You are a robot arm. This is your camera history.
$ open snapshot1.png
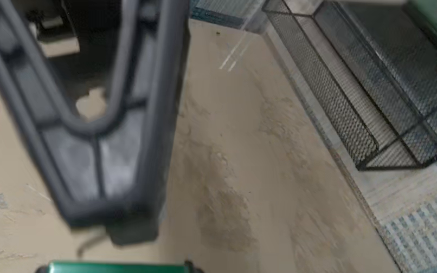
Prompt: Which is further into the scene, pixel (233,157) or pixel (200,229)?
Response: Pixel (233,157)

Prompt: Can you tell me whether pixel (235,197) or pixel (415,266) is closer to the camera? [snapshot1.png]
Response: Pixel (235,197)

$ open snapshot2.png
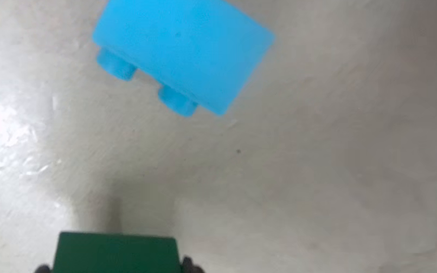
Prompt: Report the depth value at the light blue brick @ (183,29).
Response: 7.1 cm

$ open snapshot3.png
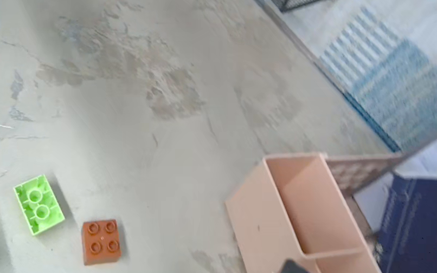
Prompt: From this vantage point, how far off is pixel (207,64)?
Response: 54.4 cm

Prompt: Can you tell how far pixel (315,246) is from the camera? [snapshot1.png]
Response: 54.8 cm

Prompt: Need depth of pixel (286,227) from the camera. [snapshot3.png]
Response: 33.8 cm

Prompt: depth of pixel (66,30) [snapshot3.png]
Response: 46.4 cm

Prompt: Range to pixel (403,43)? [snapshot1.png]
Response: 64.1 cm

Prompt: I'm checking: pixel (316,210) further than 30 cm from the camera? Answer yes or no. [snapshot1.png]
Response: Yes

